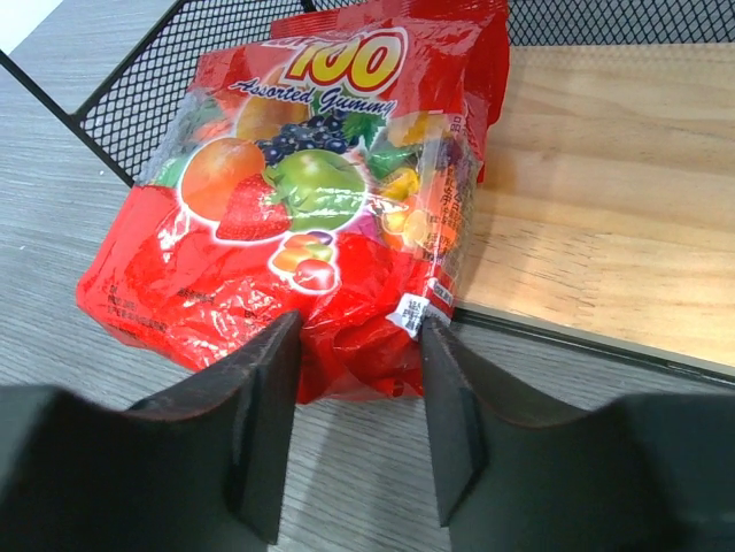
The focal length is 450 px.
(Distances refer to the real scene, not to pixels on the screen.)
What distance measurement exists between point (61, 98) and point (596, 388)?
0.481 m

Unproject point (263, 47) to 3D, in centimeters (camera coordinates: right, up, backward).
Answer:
(-4.6, 9.8, -19.3)

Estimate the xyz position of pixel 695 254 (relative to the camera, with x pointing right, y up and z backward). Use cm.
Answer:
(11.5, 0.7, -15.7)

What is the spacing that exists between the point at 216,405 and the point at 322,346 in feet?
0.210

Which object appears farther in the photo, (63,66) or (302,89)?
(63,66)

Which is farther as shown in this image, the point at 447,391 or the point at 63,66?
the point at 63,66

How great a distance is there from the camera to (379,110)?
16.4cm

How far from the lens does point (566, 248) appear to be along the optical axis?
17.2cm

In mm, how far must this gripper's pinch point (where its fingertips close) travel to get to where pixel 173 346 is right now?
63

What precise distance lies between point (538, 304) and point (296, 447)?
0.109 metres

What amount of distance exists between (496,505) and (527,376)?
10.9 centimetres

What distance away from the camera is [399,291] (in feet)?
0.457

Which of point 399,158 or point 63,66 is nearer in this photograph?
point 399,158

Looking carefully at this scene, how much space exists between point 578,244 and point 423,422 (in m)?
0.090

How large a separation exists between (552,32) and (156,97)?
0.651 ft

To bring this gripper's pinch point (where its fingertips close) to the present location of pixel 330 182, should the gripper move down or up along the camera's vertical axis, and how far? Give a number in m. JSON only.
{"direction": "up", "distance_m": 0.050}

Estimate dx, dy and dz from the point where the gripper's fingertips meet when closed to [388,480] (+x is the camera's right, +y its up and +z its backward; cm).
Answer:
(1.0, -5.7, -1.4)

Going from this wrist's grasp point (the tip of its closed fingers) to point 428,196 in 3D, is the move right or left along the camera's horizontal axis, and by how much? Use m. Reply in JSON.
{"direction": "right", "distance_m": 0.023}

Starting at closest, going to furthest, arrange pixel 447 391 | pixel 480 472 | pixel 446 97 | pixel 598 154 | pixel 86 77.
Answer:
pixel 480 472
pixel 447 391
pixel 446 97
pixel 598 154
pixel 86 77

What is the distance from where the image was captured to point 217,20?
0.210 m

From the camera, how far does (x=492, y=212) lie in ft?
0.625

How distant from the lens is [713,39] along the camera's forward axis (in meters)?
0.206

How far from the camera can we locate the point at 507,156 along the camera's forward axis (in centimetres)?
20.3

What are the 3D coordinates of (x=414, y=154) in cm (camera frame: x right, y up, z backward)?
(1.5, 4.2, -15.5)

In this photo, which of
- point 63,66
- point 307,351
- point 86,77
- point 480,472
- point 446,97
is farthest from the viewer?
point 63,66

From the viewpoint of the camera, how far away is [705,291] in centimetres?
15.0

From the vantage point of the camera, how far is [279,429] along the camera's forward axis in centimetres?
11.3
